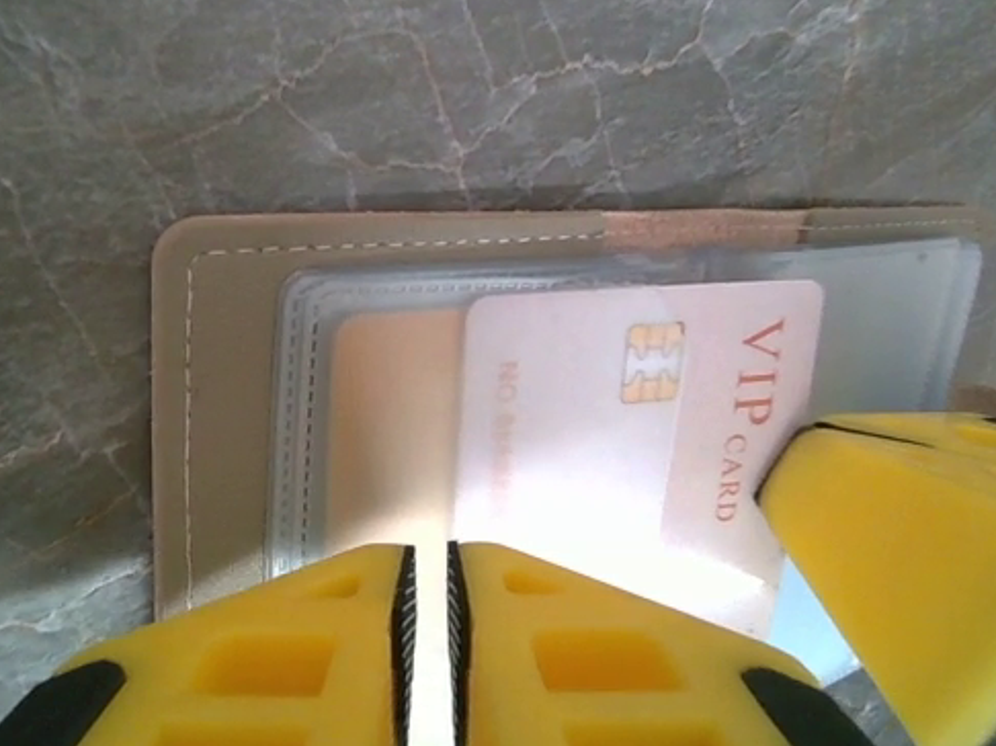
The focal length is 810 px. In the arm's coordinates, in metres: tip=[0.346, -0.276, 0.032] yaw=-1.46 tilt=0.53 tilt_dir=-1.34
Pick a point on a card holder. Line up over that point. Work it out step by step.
Card holder: at (216, 404)
Spot straight below the gripper: (376, 512)
Gap right in the picture: about -0.018 m
Gap up in the picture: about 0.019 m
Picture right, in the arm's axes = (cos(yaw), sin(yaw)) = (cos(-1.46), sin(-1.46)) = (0.111, -0.994)
Picture up, in the arm's axes = (-sin(yaw), cos(yaw)) = (0.994, 0.111)
Move = gap right * picture right + gap up * picture up = -0.018 * (0.111, -0.994) + 0.019 * (0.994, 0.111) = (0.017, 0.020) m
New position = tip + move = (0.346, -0.276) + (0.017, 0.020) = (0.363, -0.256) m
Length of the move = sqrt(0.017^2 + 0.020^2) = 0.026 m
Lined up before the move (within 0.02 m)? 0.026 >= 0.02, so no
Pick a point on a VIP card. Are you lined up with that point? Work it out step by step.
VIP card: at (595, 443)
Spot straight below the gripper: (376, 512)
Gap right in the picture: about 0.033 m
Gap up in the picture: about 0.000 m
Picture right, in the arm's axes = (cos(yaw), sin(yaw)) = (cos(-1.46), sin(-1.46)) = (0.111, -0.994)
Picture up, in the arm's axes = (-sin(yaw), cos(yaw)) = (0.994, 0.111)
Move = gap right * picture right + gap up * picture up = 0.033 * (0.111, -0.994) + 0.000 * (0.994, 0.111) = (0.004, -0.033) m
New position = tip + move = (0.346, -0.276) + (0.004, -0.033) = (0.350, -0.309) m
Length of the move = sqrt(0.004^2 + (-0.033)^2) = 0.033 m
Lined up (within 0.02 m)? 0.033 >= 0.02, so no
